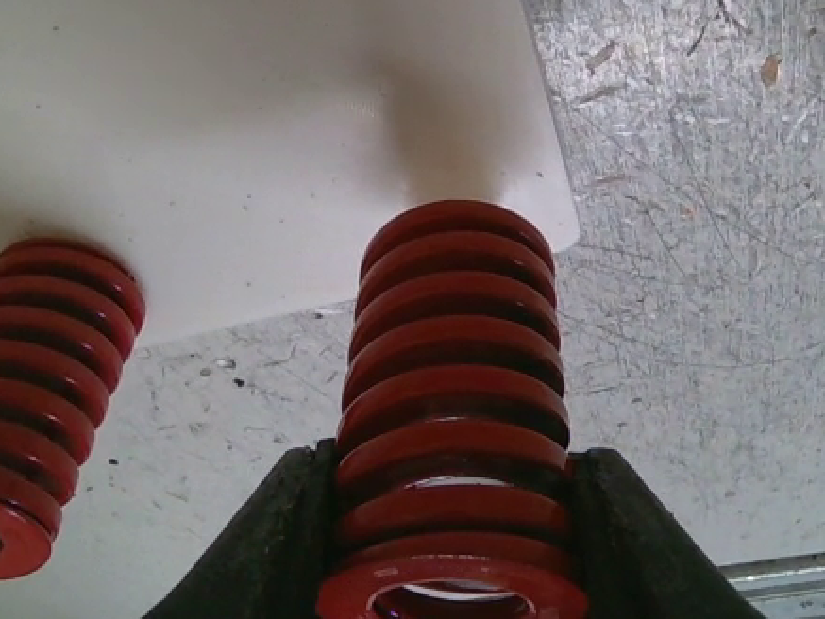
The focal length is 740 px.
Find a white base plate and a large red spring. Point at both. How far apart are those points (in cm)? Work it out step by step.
White base plate: pixel (193, 23), depth ≈ 11.3 cm
Large red spring: pixel (454, 431), depth ≈ 8.4 cm
Gap in the image plane ≈ 6.8 cm
Depth gap = 11.3 − 8.4 = 2.9 cm
Straight-line distance = √(gap in the image plane² + depth gap²) = √(6.8² + 2.9²) = 7.4 cm
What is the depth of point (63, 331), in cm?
12.5
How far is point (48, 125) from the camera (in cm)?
12.4
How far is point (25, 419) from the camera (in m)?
0.113
